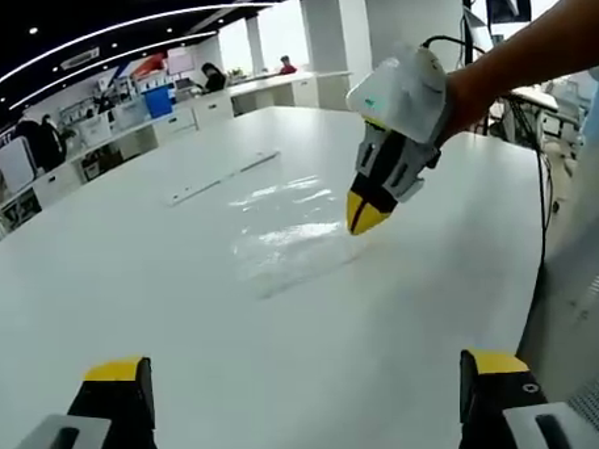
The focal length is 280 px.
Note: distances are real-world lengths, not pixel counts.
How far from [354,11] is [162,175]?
445.9 centimetres

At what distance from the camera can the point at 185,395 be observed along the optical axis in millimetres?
196

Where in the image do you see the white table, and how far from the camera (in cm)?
[204,334], 25.4 cm

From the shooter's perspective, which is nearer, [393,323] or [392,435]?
[392,435]

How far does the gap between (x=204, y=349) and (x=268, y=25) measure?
664.6 cm

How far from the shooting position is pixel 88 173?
3590mm

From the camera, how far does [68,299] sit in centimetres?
31.0

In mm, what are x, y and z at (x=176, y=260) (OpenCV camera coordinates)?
(-173, 50, 362)

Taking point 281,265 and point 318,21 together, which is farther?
point 318,21

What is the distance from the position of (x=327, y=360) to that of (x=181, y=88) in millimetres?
5269

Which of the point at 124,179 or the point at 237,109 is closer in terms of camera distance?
the point at 124,179

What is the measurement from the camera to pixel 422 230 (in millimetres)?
344

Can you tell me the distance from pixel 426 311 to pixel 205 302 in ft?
0.769

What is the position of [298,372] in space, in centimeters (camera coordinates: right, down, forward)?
(-0.1, 12.4, 21.0)

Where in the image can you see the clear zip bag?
[293,218]

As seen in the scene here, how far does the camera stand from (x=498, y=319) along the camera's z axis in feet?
0.684

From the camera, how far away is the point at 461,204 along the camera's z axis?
14.98 inches

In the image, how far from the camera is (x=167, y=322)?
10.65 inches

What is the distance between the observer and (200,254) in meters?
0.369
